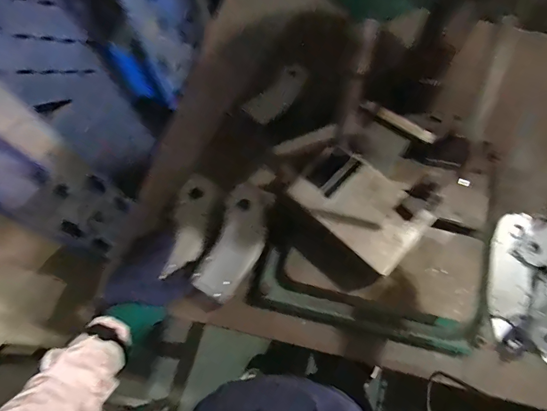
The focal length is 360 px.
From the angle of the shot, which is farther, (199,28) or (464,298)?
(199,28)

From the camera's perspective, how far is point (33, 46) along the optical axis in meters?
0.740

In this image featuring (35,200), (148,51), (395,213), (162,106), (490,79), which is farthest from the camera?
(162,106)

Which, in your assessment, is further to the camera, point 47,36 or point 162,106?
point 162,106

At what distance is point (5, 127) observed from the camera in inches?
23.55

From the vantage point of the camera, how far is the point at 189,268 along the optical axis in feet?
1.921

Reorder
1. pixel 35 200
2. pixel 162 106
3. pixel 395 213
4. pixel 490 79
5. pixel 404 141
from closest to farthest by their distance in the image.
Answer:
1. pixel 490 79
2. pixel 395 213
3. pixel 404 141
4. pixel 35 200
5. pixel 162 106

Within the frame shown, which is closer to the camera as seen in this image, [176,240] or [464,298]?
[464,298]

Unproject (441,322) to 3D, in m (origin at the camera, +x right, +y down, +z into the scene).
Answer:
(0.261, 0.180, 0.520)

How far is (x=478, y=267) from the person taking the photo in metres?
0.529

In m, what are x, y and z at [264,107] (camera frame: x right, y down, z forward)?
(-0.011, -0.190, 0.740)

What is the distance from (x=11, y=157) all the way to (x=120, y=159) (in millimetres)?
404

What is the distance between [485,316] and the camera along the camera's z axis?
52.9 cm

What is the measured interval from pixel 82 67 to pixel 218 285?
0.603 metres

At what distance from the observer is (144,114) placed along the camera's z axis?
1048mm

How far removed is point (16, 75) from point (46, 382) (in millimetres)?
562

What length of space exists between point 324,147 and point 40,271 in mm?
797

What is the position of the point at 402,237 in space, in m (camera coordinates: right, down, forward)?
(0.181, 0.045, 0.484)

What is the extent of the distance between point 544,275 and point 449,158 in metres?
0.262

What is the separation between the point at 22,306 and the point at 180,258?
0.591 meters

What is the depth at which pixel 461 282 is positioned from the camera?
526mm

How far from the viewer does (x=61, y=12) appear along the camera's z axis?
0.772 meters

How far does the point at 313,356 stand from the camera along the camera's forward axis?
119.6 cm
